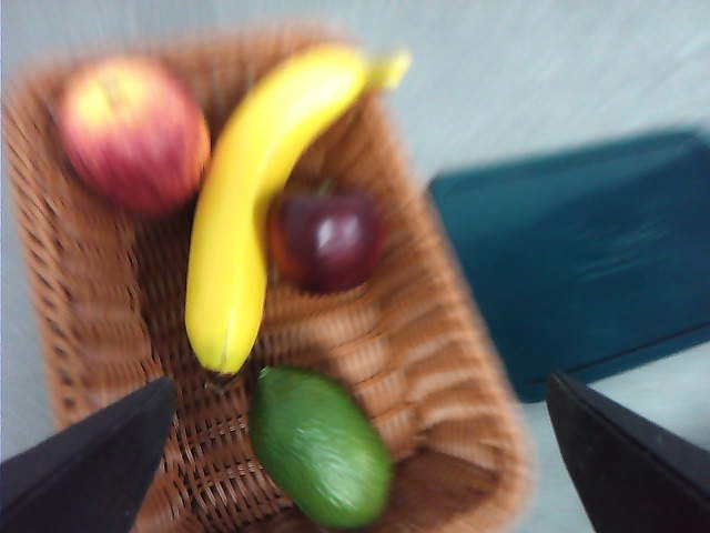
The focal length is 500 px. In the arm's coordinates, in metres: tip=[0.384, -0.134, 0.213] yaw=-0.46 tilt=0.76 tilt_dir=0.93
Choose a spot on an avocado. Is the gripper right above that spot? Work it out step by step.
Avocado: pixel (318, 445)
Spot straight below the gripper: (323, 430)
Offset right in the image ≈ -0.001 m
Offset up in the image ≈ -0.006 m
Image right, in the arm's axes = (cos(yaw), sin(yaw)) = (cos(-0.46), sin(-0.46)) = (0.896, -0.444)
Image up, in the arm's axes = (-sin(yaw), cos(yaw)) = (0.444, 0.896)
Move = offset right * image right + offset up * image up = -0.001 * (0.896, -0.444) + (-0.006) * (0.444, 0.896) = (-0.004, -0.005) m
New position = tip + move = (0.384, -0.134) + (-0.004, -0.005) = (0.380, -0.139) m
Length of the move = sqrt((-0.004)^2 + (-0.005)^2) = 0.006 m
Lined up (within 0.02 m)? 0.006 < 0.02, so yes
